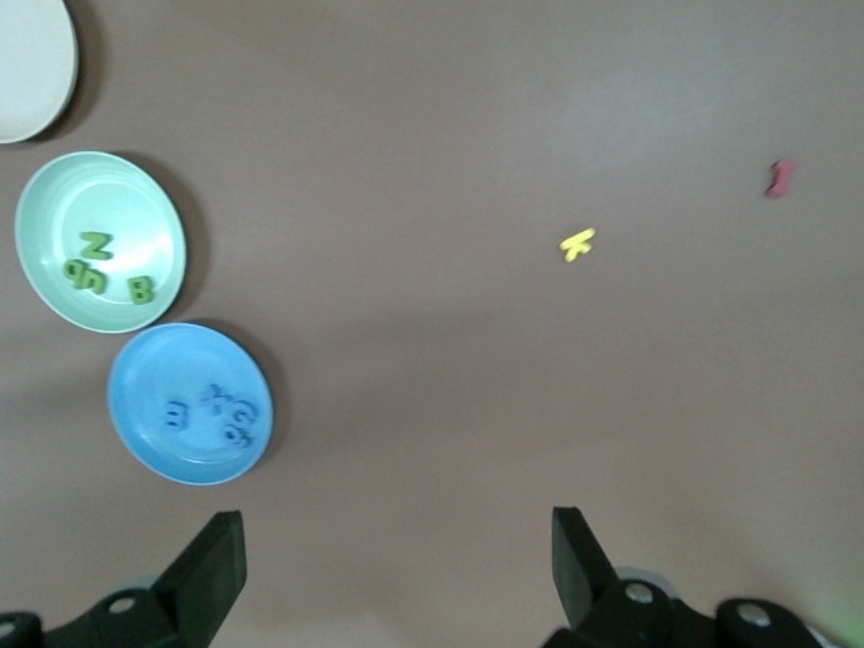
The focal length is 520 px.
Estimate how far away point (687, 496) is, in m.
0.582
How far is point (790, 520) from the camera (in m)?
0.574
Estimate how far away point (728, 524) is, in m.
0.583
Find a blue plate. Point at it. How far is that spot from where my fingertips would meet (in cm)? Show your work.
Where the fingertips would meet: pixel (400, 516), depth ~ 16.4 cm
Blue plate: pixel (191, 405), depth ~ 62.3 cm
Forward = object depth - fingertip depth = 62.3 - 16.4 = 45.9 cm
Right of the fingertips ~ -28.1 cm
Down from the fingertips ~ 3.5 cm
Total distance = sqrt(forward**2 + right**2 + down**2) = sqrt(45.9**2 + (-28.1)**2 + 3.5**2) = 53.9 cm
